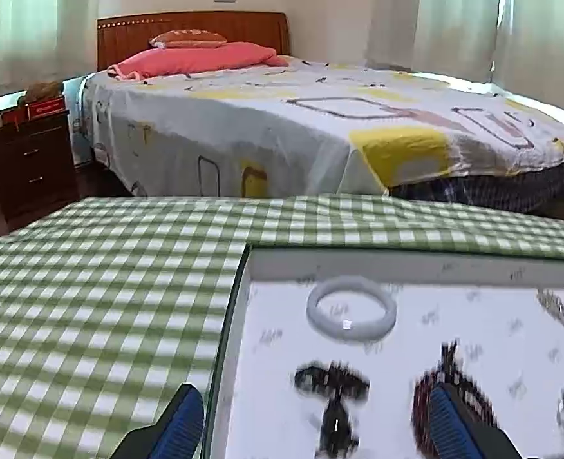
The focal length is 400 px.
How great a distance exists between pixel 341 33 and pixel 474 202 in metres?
1.978

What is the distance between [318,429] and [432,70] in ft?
6.409

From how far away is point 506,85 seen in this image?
4.983 ft

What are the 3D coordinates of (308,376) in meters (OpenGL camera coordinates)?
(0.015, -0.089, -0.230)

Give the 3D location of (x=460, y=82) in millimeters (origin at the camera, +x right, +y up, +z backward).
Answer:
(848, 752, -1725)

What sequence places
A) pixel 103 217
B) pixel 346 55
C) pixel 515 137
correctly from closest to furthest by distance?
pixel 103 217
pixel 515 137
pixel 346 55

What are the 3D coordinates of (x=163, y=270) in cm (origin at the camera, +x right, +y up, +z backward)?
(-11.0, -3.5, -35.5)

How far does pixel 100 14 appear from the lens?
195.0 centimetres

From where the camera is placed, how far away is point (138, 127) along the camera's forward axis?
3.947 ft

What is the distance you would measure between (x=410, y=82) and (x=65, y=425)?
1.685 m

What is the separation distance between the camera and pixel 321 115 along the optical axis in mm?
668

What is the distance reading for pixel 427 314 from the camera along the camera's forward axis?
0.293 metres

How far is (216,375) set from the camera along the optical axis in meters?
0.199

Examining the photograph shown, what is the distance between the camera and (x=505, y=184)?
2.741 ft

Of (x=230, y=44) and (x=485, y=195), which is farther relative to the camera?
(x=230, y=44)

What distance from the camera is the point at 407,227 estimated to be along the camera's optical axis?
0.413 metres

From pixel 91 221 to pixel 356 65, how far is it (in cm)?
219.5

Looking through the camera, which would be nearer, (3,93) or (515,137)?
(515,137)

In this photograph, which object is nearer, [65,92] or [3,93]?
[3,93]

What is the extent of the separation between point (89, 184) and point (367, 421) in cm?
217.1

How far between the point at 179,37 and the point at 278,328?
215.4cm

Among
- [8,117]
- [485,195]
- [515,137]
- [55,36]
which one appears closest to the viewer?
[485,195]

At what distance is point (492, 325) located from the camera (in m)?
0.278
